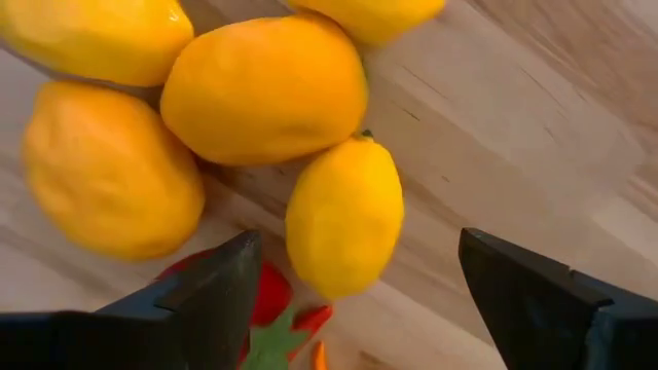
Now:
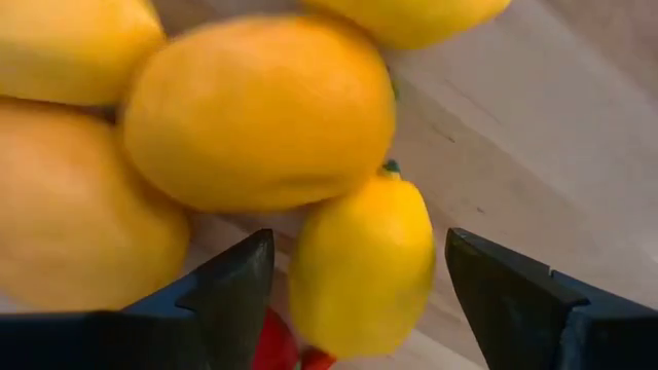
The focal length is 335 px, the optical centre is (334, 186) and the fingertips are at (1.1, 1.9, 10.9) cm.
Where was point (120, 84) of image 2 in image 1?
[161, 69]
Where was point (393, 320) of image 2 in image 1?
[371, 258]
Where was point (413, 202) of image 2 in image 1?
[384, 158]
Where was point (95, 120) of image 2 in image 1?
[138, 100]
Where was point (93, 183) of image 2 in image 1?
[138, 141]
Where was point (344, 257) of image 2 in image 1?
[330, 203]
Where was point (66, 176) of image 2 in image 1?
[119, 135]
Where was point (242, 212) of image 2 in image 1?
[251, 161]
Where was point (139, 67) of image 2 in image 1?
[175, 55]
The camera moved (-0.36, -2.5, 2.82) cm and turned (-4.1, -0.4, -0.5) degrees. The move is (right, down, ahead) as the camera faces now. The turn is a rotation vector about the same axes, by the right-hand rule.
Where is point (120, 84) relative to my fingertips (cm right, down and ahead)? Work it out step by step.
Match in image 1: (161, 69)
Lens distortion: small
With the camera's turn undone = (161, 69) rotated by (4.1, 0.4, 0.5) degrees = (160, 40)
Shift in y = 40 - 84 = -44 px
Pixels from centre = 40 - 186 = -146 px
Depth = (focal length * move down - pixels from centre * move ahead) / shift = (335 * (-2.5) - (-146) * 2.82) / (-44) = (-837.5 - (-411.72)) / (-44) = -425.78 / (-44) = 9.7 cm
Right of the camera = (x - centre x) * depth / focal length = (120 - 334) * 9.7 / 335 = -6.2 cm
Down from the camera = (y - centre y) * depth / focal length = (84 - 186) * 9.7 / 335 = -3.0 cm
From the fingertips = (right, down, depth) - fingertips = (-6.2, -3.0, 9.7) - (1.1, 1.9, 10.9) = (-7.3, -4.9, -1.2) cm
If I closed now, would that point be between the fingertips? no
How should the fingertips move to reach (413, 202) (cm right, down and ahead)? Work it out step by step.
Match in image 1: (384, 158)
Lens distortion: small
With the camera's turn undone = (384, 158) rotated by (4.1, 0.4, 0.5) degrees = (387, 134)
Shift in y = 134 - 202 = -68 px
Pixels from centre = 134 - 186 = -52 px
Depth = (focal length * move down - pixels from centre * move ahead) / shift = (335 * (-2.5) - (-52) * 2.82) / (-68) = (-837.5 - (-146.64)) / (-68) = -690.86 / (-68) = 10.2 cm
Right of the camera = (x - centre x) * depth / focal length = (413 - 334) * 10.2 / 335 = 2.4 cm
Down from the camera = (y - centre y) * depth / focal length = (202 - 186) * 10.2 / 335 = 0.5 cm
From the fingertips = (right, down, depth) - fingertips = (2.4, 0.5, 10.2) - (1.1, 1.9, 10.9) = (1.3, -1.4, -0.7) cm
If I closed now, would that point be between the fingertips? maybe
